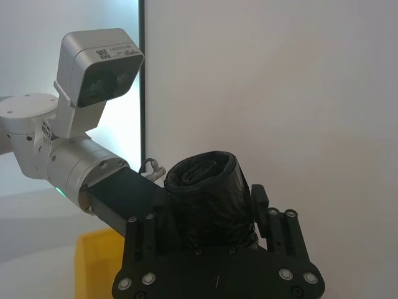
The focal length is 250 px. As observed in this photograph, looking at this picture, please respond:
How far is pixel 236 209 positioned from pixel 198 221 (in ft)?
0.074

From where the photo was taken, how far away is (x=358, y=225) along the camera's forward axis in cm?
27.8

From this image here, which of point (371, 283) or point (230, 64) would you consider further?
point (230, 64)

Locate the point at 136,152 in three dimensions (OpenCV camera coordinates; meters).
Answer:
(-0.251, 0.011, 0.963)

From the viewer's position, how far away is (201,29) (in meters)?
0.508

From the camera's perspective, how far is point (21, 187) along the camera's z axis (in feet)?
2.334

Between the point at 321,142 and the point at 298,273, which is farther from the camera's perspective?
the point at 321,142

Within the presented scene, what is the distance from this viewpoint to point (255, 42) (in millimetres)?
385

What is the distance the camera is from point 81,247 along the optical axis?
1.376 feet

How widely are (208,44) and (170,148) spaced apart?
1.096 feet

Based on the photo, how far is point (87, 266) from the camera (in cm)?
41.3

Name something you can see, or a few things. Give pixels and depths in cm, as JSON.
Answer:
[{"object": "garbage bag", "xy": [208, 194], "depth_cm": 13.3}]

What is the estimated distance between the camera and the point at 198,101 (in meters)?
0.556

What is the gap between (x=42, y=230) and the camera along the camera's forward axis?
1.903ft

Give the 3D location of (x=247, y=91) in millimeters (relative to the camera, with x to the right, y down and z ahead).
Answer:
(79, -98, 413)

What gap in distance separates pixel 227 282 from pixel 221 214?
4.0cm

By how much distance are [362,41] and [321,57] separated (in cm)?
4.6

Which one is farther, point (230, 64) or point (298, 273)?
point (230, 64)
